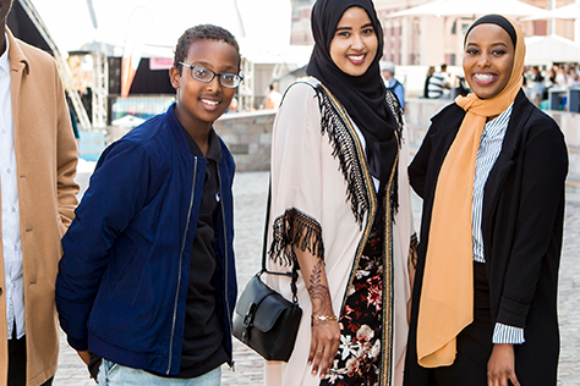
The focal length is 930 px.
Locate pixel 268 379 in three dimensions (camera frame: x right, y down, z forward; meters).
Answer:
(-0.07, 0.66, 3.33)

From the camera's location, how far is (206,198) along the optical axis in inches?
120

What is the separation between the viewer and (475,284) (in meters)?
3.15

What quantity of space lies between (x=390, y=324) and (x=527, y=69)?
1164 inches

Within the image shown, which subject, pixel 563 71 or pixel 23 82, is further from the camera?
pixel 563 71

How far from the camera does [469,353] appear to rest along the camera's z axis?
10.4 feet

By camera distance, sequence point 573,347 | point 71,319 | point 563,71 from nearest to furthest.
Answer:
point 71,319
point 573,347
point 563,71

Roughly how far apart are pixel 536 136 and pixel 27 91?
1647 millimetres

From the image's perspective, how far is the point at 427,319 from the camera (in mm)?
3172

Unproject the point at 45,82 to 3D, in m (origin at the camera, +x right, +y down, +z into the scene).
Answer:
(-0.80, -0.36, 3.09)

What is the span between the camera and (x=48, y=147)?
3.04m

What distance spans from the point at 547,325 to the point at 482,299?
228 mm

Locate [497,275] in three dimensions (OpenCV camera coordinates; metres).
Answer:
(0.68, 0.27, 3.05)

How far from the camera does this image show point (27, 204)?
2940 mm

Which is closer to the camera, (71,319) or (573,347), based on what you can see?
(71,319)

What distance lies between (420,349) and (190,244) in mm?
883

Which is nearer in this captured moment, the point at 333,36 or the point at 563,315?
the point at 333,36

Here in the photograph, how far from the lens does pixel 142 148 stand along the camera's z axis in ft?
9.53

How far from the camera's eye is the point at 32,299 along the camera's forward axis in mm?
2935

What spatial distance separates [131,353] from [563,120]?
14346 millimetres

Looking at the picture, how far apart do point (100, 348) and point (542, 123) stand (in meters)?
1.59

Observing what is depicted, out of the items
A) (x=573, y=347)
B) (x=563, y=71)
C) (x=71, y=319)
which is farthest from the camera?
(x=563, y=71)

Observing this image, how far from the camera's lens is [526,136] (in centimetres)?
305
